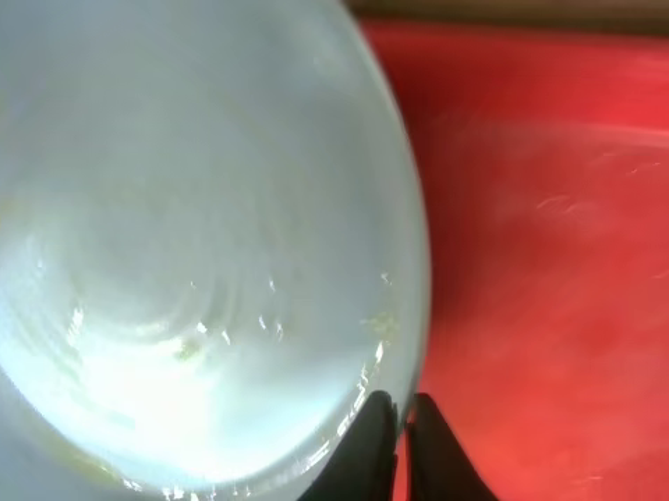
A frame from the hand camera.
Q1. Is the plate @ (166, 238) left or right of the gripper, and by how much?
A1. Left 6.9 cm.

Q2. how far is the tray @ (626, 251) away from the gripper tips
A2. About 7.2 cm.

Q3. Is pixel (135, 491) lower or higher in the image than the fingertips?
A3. Lower.

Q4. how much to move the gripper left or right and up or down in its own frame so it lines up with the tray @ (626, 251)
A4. Right 5.9 cm, then up 2.2 cm.

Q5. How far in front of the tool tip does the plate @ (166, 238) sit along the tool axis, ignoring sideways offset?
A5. About 5.0 cm.

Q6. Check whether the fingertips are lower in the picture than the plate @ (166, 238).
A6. Yes.

